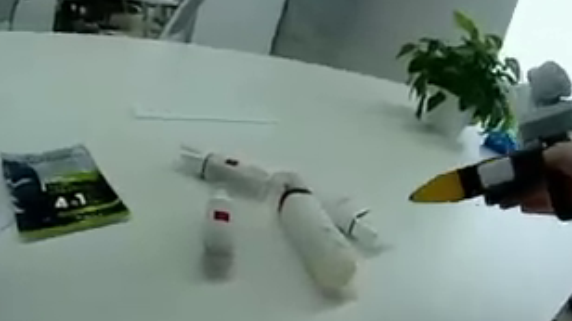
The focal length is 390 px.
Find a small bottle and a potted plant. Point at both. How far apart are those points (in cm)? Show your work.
Small bottle: pixel (236, 175), depth ≈ 48.0 cm
Potted plant: pixel (467, 71), depth ≈ 97.5 cm
Difference in the image plane ≈ 64.1 cm
Depth difference = 97.5 - 48.0 = 49.5 cm
Total distance = √(difference in the image plane² + depth difference²) = √(64.1² + 49.5²) = 81.0 cm
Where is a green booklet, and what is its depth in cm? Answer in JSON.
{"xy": [62, 193], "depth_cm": 37.4}
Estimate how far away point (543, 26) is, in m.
2.010
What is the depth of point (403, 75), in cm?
294.4
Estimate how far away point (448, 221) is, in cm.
59.7
